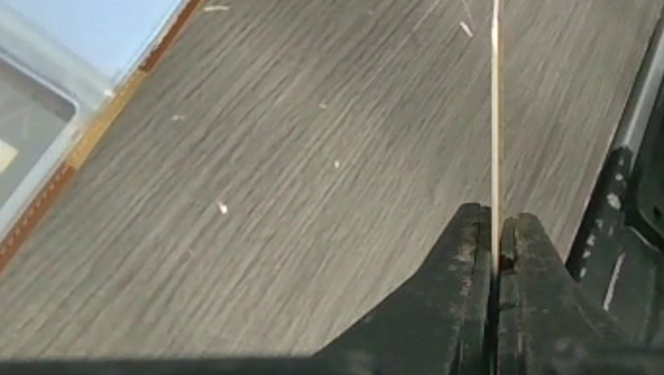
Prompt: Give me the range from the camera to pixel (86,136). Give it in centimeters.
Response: 26.0

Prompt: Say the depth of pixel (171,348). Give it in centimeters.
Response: 25.7

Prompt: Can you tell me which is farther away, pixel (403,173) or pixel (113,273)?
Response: pixel (403,173)

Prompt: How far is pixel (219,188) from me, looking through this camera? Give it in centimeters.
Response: 28.4

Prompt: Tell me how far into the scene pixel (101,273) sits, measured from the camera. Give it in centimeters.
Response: 25.5

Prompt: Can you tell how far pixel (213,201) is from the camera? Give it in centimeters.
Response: 28.2

